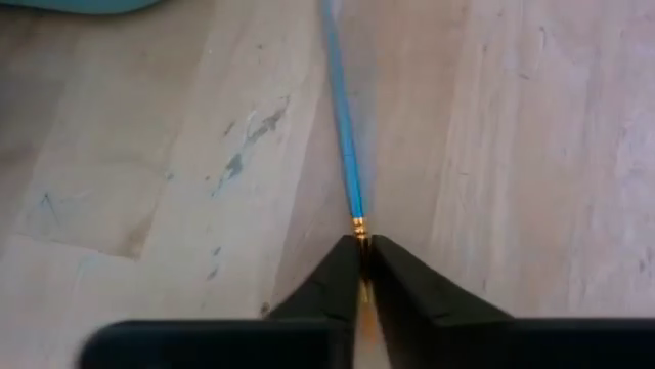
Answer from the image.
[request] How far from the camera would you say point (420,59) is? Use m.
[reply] 0.089 m
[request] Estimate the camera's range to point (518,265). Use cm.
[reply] 8.7 cm
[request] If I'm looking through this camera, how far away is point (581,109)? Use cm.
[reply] 8.9 cm
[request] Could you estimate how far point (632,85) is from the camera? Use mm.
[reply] 89 mm
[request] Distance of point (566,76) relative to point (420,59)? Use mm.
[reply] 40 mm
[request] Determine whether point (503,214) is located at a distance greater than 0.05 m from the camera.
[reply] Yes
